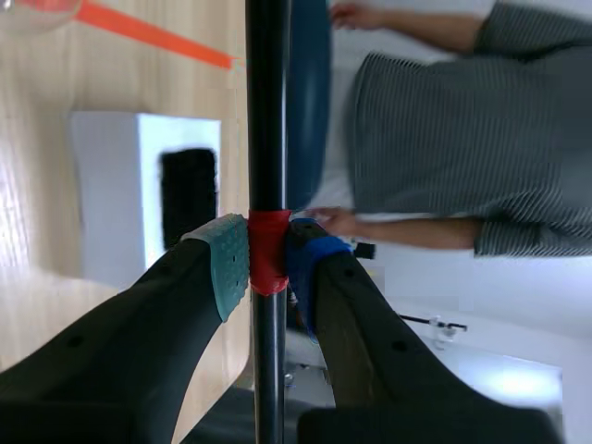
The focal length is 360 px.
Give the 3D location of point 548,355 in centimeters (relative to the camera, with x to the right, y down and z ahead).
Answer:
(140.9, 77.4, 203.4)

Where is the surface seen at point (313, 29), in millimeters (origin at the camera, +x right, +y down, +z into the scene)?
(19, -331, 623)

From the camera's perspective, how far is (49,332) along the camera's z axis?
312 mm

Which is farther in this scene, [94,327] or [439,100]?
[439,100]

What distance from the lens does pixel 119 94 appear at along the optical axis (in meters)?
0.344

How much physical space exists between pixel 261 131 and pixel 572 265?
2101 mm

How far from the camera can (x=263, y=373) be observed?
13.8 cm

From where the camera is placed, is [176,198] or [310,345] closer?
[176,198]

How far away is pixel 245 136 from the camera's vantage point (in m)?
0.562

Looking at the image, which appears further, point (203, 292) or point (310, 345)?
point (310, 345)

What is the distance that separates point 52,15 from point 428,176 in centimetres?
63.5

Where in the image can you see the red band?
(267,251)

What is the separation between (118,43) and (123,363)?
362 millimetres

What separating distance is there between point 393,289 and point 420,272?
0.203m

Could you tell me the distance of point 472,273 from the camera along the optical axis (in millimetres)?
1909

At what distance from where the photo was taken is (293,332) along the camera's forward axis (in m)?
2.384

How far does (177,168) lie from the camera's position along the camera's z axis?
0.320 metres

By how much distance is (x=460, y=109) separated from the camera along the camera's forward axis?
65.8 centimetres
